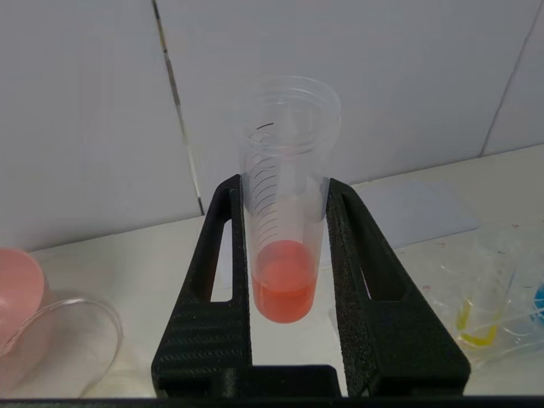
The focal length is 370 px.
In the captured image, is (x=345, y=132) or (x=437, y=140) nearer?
(x=345, y=132)

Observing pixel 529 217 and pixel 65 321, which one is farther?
pixel 529 217

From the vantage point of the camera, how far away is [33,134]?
1.131ft

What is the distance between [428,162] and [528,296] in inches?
8.80

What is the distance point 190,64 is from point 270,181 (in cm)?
28.2

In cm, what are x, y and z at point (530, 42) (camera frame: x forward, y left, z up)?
(43.2, -29.9, 18.8)

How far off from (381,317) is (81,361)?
350mm

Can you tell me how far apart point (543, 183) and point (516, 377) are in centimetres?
28.7

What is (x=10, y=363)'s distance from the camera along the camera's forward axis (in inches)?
11.19

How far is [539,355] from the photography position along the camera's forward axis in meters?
0.324

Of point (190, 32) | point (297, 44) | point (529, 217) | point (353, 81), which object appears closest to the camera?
point (190, 32)

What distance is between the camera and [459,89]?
45.1 cm

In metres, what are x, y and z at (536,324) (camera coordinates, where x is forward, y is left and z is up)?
(0.342, -0.241, -0.110)

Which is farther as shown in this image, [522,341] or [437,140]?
[437,140]

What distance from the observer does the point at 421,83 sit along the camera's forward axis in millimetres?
431

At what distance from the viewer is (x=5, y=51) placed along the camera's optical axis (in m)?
0.295

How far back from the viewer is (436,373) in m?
0.065

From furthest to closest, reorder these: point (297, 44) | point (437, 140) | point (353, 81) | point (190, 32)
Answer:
1. point (437, 140)
2. point (353, 81)
3. point (297, 44)
4. point (190, 32)

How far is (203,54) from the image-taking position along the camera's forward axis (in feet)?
1.132

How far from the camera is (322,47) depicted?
1.219 ft

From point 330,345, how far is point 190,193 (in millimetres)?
238

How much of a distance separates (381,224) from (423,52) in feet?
0.650

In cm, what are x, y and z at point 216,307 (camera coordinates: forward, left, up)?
(7.8, 1.2, -2.2)
